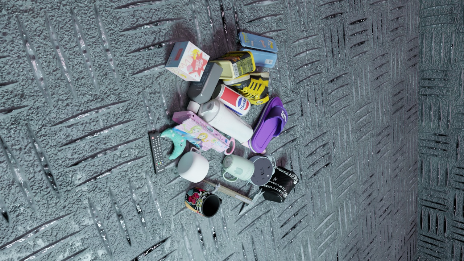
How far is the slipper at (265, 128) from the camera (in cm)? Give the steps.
Edge pixels: (279, 98), (253, 151)
Physical size across the view ≈ 24.5 cm
Size in pixels = √((279 − 253)² + (151 − 98)²) = 59 px
Focal length ≈ 330 px
Depth = focal length × physical size / size in pixels = 330 × 24.5 / 59 = 137.0 cm
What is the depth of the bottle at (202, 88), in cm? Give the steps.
Edge pixels: (213, 62), (191, 111)
Physical size across the view ≈ 17.8 cm
Size in pixels = √((213 − 191)² + (111 − 62)²) = 54 px
Depth = focal length × physical size / size in pixels = 330 × 17.8 / 54 = 108.8 cm
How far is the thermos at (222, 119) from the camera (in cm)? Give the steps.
Edge pixels: (203, 103), (248, 140)
Physical size across the view ≈ 20.6 cm
Size in pixels = √((248 − 203)² + (140 − 103)²) = 58 px
Depth = focal length × physical size / size in pixels = 330 × 20.6 / 58 = 117.2 cm
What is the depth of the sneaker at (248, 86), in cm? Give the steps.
Edge pixels: (223, 82), (268, 82)
Physical size across the view ≈ 17.2 cm
Size in pixels = 268 − 223 = 45 px
Depth = focal length × physical size / size in pixels = 330 × 17.2 / 45 = 126.1 cm
